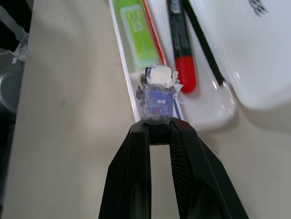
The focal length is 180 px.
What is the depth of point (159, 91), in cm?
9.8
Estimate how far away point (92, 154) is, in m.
0.162
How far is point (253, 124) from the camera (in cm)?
16.3
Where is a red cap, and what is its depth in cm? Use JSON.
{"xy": [184, 75], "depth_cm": 16.9}
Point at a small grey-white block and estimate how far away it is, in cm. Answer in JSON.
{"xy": [158, 96], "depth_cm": 9.7}
